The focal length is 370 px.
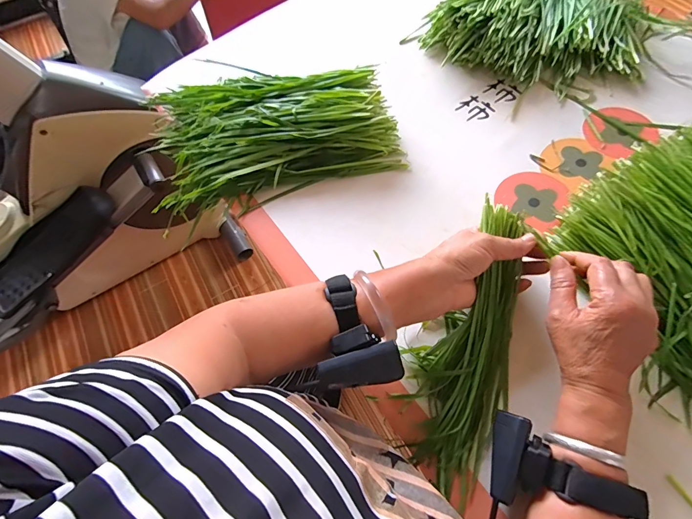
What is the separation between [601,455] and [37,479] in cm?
36.2

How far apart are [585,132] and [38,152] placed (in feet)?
3.38

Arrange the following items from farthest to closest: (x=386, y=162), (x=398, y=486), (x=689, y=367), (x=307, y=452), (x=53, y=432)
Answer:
1. (x=386, y=162)
2. (x=689, y=367)
3. (x=398, y=486)
4. (x=307, y=452)
5. (x=53, y=432)

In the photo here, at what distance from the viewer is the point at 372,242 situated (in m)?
0.46

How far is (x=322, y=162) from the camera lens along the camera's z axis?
1.628 feet

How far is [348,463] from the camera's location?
240 millimetres

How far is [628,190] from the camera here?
37.6 cm

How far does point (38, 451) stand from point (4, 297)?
98.2 centimetres

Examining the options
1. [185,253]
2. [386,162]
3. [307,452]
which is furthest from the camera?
[185,253]

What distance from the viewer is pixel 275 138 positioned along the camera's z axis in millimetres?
482

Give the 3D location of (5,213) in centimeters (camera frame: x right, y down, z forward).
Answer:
(-82.3, -11.0, 88.8)

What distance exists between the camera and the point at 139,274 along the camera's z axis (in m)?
1.22

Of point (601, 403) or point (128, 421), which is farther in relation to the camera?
point (601, 403)

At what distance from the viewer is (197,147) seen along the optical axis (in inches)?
20.33

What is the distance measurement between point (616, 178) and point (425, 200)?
0.664 ft

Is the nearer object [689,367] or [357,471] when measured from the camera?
[357,471]

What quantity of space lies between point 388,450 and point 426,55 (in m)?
0.59

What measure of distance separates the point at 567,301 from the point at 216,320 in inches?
12.01

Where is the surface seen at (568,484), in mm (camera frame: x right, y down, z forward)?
(172, 173, 284)

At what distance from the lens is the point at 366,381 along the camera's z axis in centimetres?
30.4

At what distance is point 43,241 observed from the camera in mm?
852

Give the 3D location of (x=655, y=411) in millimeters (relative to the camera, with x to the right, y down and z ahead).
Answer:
(296, 146, 352)

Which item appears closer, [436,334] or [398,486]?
[398,486]
